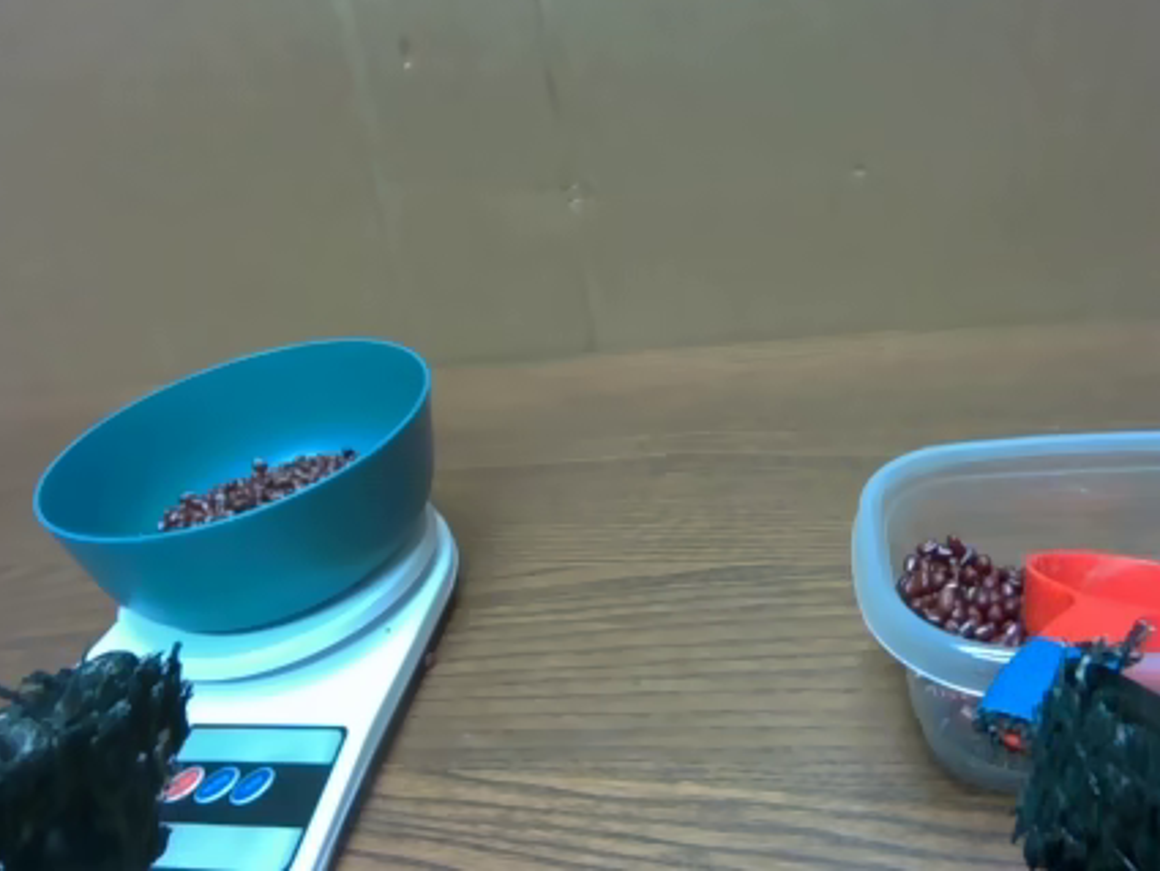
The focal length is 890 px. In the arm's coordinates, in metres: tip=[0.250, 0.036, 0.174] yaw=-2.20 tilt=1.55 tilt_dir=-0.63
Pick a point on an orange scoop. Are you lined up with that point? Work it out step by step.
Orange scoop: at (1093, 593)
Spot straight below the gripper: below the picture
Error right in the picture ≈ 0.131 m
Error up in the picture ≈ 0.148 m
Picture right, in the arm's axes = (cos(yaw), sin(yaw)) = (cos(-2.20), sin(-2.20)) = (-0.589, -0.808)
Picture up, in the arm's axes = (-sin(yaw), cos(yaw)) = (0.808, -0.589)
Move = error right × picture right + error up × picture up = 0.131 × (-0.589, -0.808) + 0.148 × (0.808, -0.589) = (0.042, -0.193) m
Goal = tip + move = (0.250, 0.036) + (0.042, -0.193) = (0.292, -0.157) m
Distance to move = √(0.042² + (-0.193)²) = 0.198 m
Lined up (within 0.02 m)? 0.198 ≥ 0.02, so no
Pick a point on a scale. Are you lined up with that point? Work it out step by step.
Scale: at (304, 683)
Spot straight below the gripper: below the picture
Error right in the picture ≈ -0.149 m
Error up in the picture ≈ 0.188 m
Picture right, in the arm's axes = (cos(yaw), sin(yaw)) = (cos(-2.20), sin(-2.20)) = (-0.589, -0.808)
Picture up, in the arm's axes = (-sin(yaw), cos(yaw)) = (0.808, -0.589)
Move = error right × picture right + error up × picture up = -0.149 × (-0.589, -0.808) + 0.188 × (0.808, -0.589) = (0.240, 0.010) m
Goal = tip + move = (0.250, 0.036) + (0.240, 0.010) = (0.490, 0.046) m
Distance to move = √(0.240² + 0.010²) = 0.240 m
Lined up (within 0.02 m)? 0.240 ≥ 0.02, so no
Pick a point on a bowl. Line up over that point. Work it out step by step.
Bowl: at (230, 574)
Spot straight below the gripper: below the picture
Error right in the picture ≈ -0.162 m
Error up in the picture ≈ 0.192 m
Picture right, in the arm's axes = (cos(yaw), sin(yaw)) = (cos(-2.20), sin(-2.20)) = (-0.589, -0.808)
Picture up, in the arm's axes = (-sin(yaw), cos(yaw)) = (0.808, -0.589)
Move = error right × picture right + error up × picture up = -0.162 × (-0.589, -0.808) + 0.192 × (0.808, -0.589) = (0.251, 0.018) m
Goal = tip + move = (0.250, 0.036) + (0.251, 0.018) = (0.501, 0.054) m
Distance to move = √(0.251² + 0.018²) = 0.252 m
Lined up before the move (within 0.02 m)? 0.252 ≥ 0.02, so no
